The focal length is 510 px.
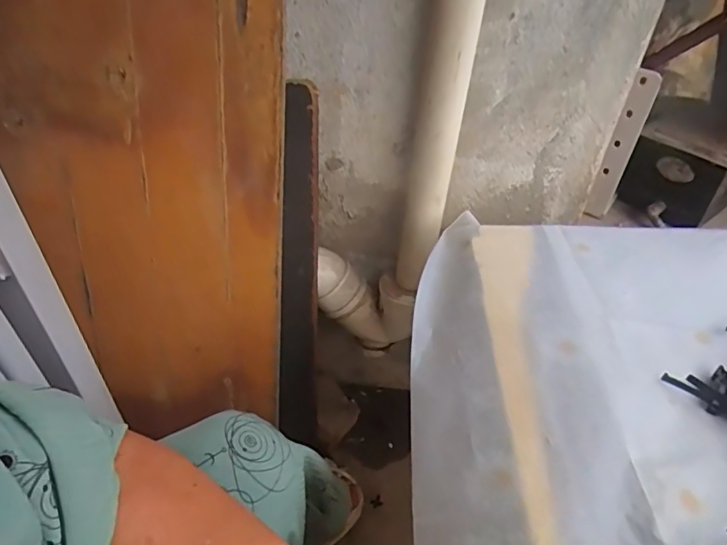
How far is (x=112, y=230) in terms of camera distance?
2.098 feet

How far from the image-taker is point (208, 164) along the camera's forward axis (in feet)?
1.92

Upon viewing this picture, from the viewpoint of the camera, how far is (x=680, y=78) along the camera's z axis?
610 mm

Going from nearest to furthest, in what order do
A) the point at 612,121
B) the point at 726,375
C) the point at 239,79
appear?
the point at 726,375 < the point at 239,79 < the point at 612,121

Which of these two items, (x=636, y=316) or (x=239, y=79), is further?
(x=239, y=79)

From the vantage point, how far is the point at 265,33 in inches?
19.88

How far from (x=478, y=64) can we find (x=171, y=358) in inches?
21.67

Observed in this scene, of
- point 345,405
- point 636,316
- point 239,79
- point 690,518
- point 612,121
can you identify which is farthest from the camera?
point 345,405

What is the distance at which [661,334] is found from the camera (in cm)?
46.4

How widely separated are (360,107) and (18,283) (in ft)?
1.32

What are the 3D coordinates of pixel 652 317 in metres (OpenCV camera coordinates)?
(0.272, 0.042, 0.480)

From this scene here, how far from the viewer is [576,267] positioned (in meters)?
0.54

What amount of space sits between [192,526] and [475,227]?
44.9cm

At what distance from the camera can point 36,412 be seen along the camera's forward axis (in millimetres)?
251

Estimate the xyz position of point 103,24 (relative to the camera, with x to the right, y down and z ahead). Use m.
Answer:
(-0.326, -0.312, 0.640)

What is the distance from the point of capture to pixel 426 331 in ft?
1.60

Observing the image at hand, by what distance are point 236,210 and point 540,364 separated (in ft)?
1.26

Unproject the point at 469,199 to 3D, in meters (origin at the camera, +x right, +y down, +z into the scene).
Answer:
(0.140, -0.096, 0.672)

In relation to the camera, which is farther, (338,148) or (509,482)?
(338,148)

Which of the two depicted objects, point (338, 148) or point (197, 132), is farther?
point (338, 148)

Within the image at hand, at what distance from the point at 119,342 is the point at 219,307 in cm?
14.7

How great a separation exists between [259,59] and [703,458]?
0.52 m

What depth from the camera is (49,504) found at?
0.754 ft
